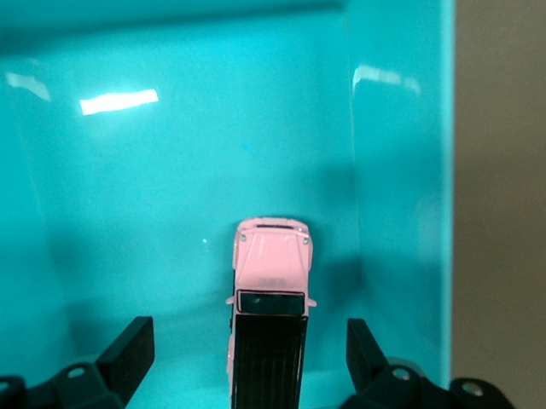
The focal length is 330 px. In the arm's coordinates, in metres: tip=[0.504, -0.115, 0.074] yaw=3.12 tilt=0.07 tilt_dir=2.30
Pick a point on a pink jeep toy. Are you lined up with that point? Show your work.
Pink jeep toy: at (270, 300)
Spot straight below the gripper: (253, 295)
Offset right in the picture ≈ 0.010 m
Offset up in the picture ≈ -0.003 m
Picture right, in the arm's axes = (cos(yaw), sin(yaw)) = (cos(3.12), sin(3.12)) = (-1.000, 0.022)
Picture up, in the arm's axes = (-sin(yaw), cos(yaw)) = (-0.022, -1.000)
Move = offset right × picture right + offset up × picture up = 0.010 × (-1.000, 0.022) + (-0.003) × (-0.022, -1.000) = (-0.010, 0.003) m
Target = tip + move = (0.504, -0.115) + (-0.010, 0.003) = (0.494, -0.112) m
Length of the move = √((-0.010)² + 0.003²) = 0.010 m
Lined up (within 0.02 m)? 0.010 < 0.02, so yes
